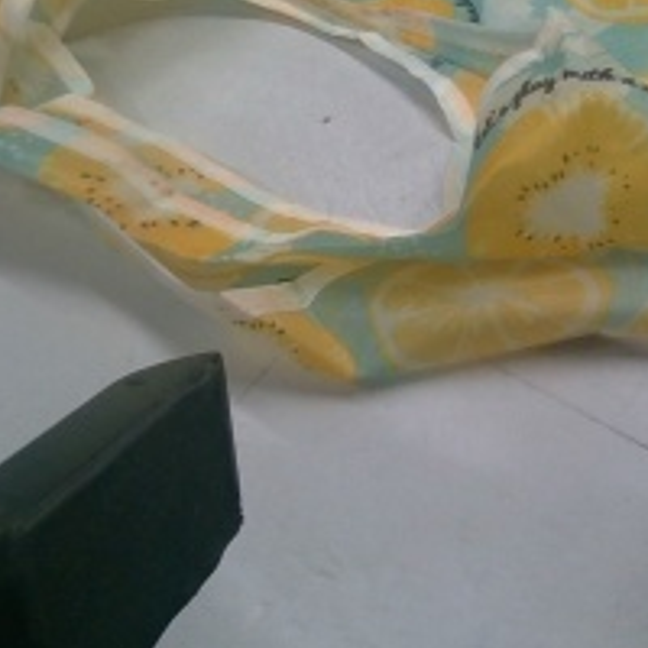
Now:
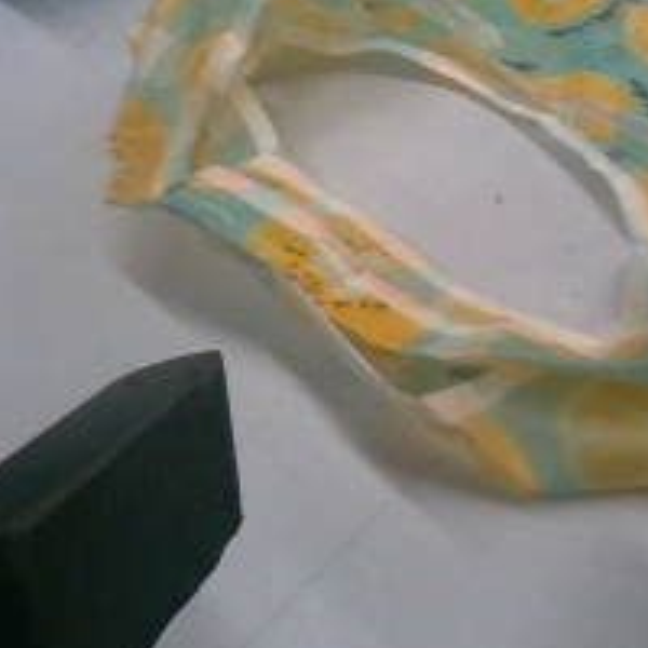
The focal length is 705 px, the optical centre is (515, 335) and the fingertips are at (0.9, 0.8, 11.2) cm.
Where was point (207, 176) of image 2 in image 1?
out of view
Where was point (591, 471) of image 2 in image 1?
[408, 349]
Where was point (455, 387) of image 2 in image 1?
[264, 286]
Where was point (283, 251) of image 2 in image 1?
[80, 178]
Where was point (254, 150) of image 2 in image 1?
[62, 94]
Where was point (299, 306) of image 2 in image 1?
[111, 236]
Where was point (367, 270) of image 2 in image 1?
[179, 192]
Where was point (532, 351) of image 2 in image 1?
[336, 241]
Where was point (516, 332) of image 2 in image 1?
[329, 230]
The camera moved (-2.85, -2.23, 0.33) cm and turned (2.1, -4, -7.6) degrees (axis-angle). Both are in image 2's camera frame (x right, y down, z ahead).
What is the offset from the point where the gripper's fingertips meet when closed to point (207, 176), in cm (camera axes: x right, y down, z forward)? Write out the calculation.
In image 1: out of view, so can't triangulate
Depth by eye ≈ 17.7 cm
Right of the camera = (x - centre x) * depth / focal length = (207 - 515) * 17.7 / 705 = -7.7 cm
Down from the camera = (y - centre y) * depth / focal length = (176 - 335) * 17.7 / 705 = -4.0 cm
From the fingertips = (right, down, depth) - fingertips = (-7.7, -4.0, 17.7) - (0.9, 0.8, 11.2) = (-8.6, -4.8, 6.5) cm
Between the fingers? no
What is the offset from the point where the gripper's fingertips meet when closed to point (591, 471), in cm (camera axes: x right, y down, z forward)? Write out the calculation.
In image 1: (408, 349)
Lens distortion: small
Corrected for the turn = (408, 349) rotated by (-2.1, 4, 7.6) degrees = (455, 364)
Shift in x = 455 - 591 = -136 px
Pixels from centre = 455 - 515 = -60 px
Depth = (focal length * move right - pixels from centre * move ahead) / shift = (705 * (-2.85) - (-60) * 0.33) / (-136) = (-2009.25 - (-19.8)) / (-136) = -1989.45 / (-136) = 14.6 cm
Right of the camera = (x - centre x) * depth / focal length = (591 - 515) * 14.6 / 705 = 1.6 cm
Down from the camera = (y - centre y) * depth / focal length = (471 - 335) * 14.6 / 705 = 2.8 cm
From the fingertips = (right, down, depth) - fingertips = (1.6, 2.8, 14.6) - (0.9, 0.8, 11.2) = (0.7, 2.0, 3.4) cm
Between the fingers? no
